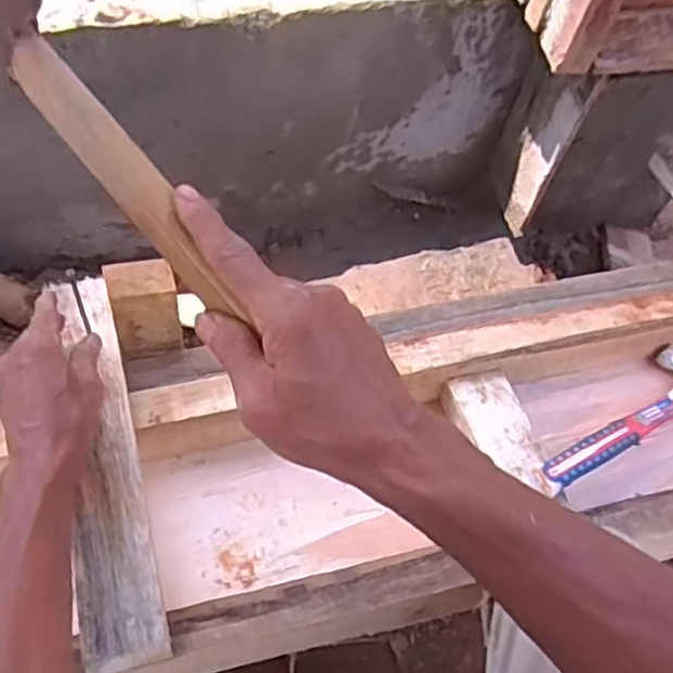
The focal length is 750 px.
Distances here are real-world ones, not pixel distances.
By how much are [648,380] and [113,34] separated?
2.147ft

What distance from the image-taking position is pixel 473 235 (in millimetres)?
1142

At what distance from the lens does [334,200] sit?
1.08m

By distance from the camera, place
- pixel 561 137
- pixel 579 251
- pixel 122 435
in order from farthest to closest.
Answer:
pixel 579 251, pixel 561 137, pixel 122 435

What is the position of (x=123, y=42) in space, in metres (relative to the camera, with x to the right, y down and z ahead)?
(-0.227, -0.311, 0.802)

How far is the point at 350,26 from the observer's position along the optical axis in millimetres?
859

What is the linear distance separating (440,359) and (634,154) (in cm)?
61.0

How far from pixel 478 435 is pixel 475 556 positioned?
13.50 inches

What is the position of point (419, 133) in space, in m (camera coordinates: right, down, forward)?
(0.108, -0.268, 1.022)

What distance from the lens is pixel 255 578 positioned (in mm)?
600

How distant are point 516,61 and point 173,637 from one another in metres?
0.81

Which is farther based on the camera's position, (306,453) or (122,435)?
(122,435)

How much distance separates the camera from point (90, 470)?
1.779 feet

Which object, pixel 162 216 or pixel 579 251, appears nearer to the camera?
pixel 162 216

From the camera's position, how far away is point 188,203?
360 mm

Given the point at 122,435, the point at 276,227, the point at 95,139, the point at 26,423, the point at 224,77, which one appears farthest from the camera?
the point at 276,227

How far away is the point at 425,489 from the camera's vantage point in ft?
1.08

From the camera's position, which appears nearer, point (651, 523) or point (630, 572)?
point (630, 572)

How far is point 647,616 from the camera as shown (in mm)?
315

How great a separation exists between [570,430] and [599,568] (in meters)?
0.41

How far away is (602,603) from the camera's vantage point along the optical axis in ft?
1.04

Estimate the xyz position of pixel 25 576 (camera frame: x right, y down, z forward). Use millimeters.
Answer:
(-171, 131, 392)

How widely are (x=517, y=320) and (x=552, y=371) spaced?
68mm
